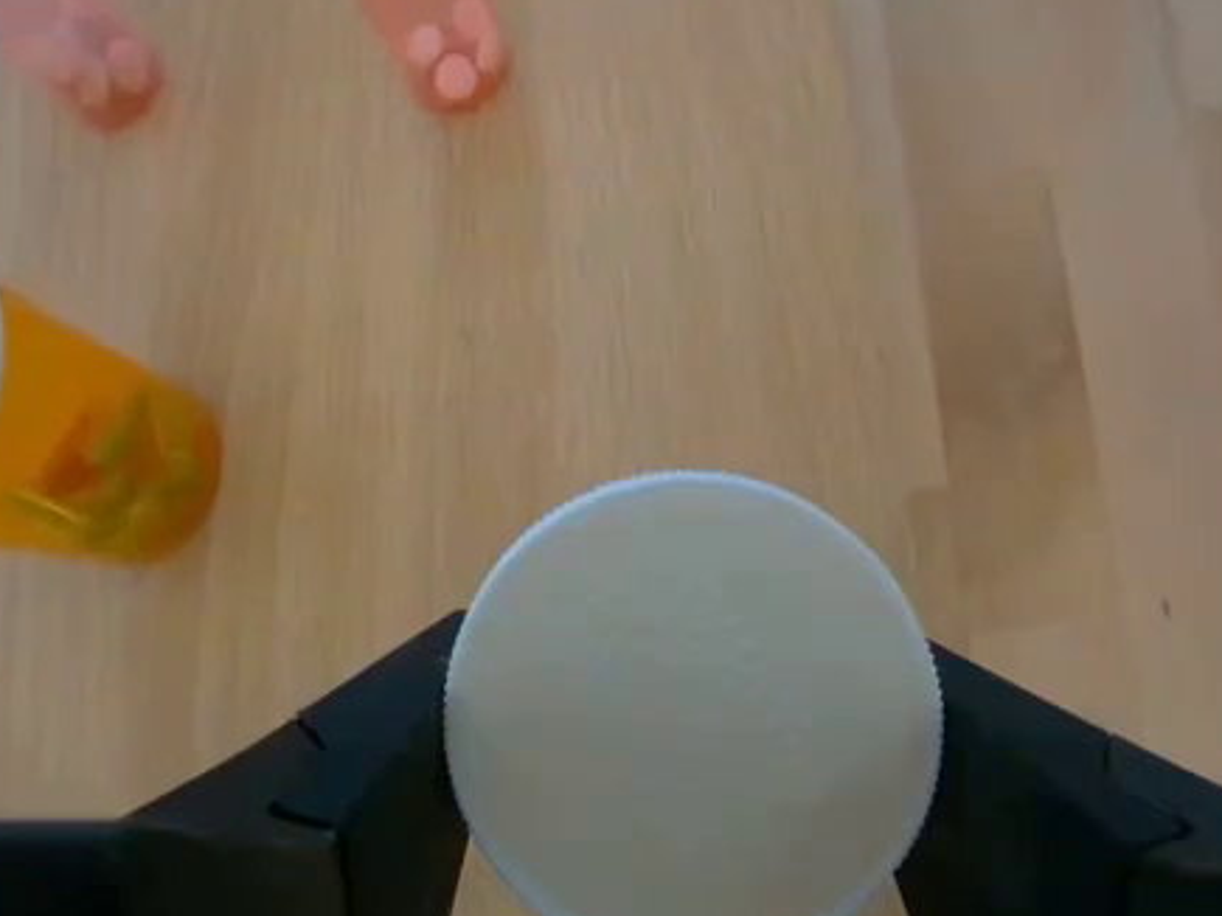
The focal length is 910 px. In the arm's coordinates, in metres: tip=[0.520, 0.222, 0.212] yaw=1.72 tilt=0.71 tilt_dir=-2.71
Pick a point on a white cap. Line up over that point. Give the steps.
White cap: at (692, 720)
Where the gripper would land: (678, 660)
Offset right in the picture ≈ 0.005 m
Offset up in the picture ≈ -0.009 m
Picture right, in the arm's axes = (cos(yaw), sin(yaw)) = (cos(1.72), sin(1.72)) = (-0.149, 0.989)
Picture up, in the arm's axes = (-sin(yaw), cos(yaw)) = (-0.989, -0.149)
Move = offset right × picture right + offset up × picture up = 0.005 × (-0.149, 0.989) + (-0.009) × (-0.989, -0.149) = (0.008, 0.006) m
Goal = tip + move = (0.520, 0.222) + (0.008, 0.006) = (0.528, 0.228) m
Distance to move = √(0.008² + 0.006²) = 0.010 m
Lined up before moving (within 0.02 m)? 0.010 < 0.02, so yes
